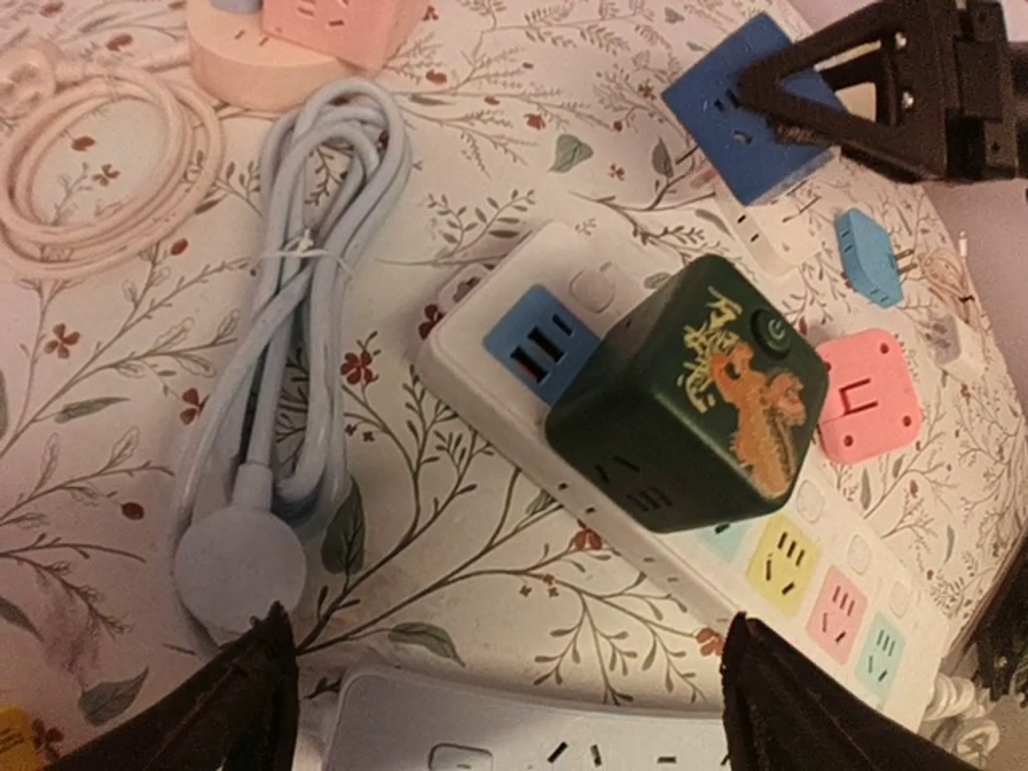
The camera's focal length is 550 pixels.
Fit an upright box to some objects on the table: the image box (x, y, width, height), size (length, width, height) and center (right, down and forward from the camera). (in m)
light blue cable: [173, 79, 238, 459], [0.186, 0.059, 0.033], [-0.071, -0.043, 0.176] m

